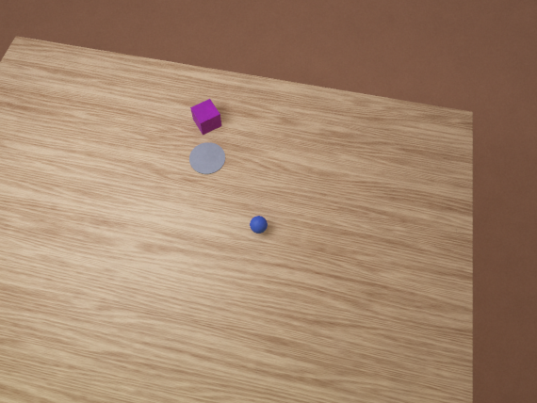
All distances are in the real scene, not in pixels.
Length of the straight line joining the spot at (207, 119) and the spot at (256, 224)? 29.4 cm.
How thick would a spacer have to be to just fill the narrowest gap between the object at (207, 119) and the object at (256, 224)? 26.6 cm.
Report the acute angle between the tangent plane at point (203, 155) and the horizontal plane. 0 deg.
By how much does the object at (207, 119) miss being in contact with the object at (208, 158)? 2.5 cm.
